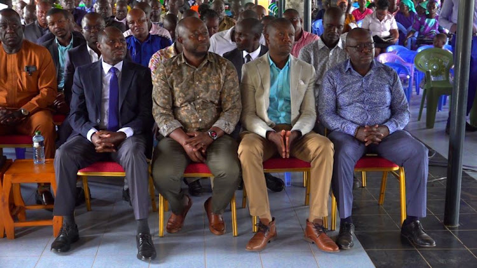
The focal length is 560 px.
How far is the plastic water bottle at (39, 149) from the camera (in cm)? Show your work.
Edges: (37, 130), (39, 164)
Real size ≈ 24.5 cm
Size in the image = √((39 - 37)² + (164 - 130)²) = 34 px
Distance from the camera = focal length × real size / size in the image = 560 × 24.5 / 34 = 403.5 cm
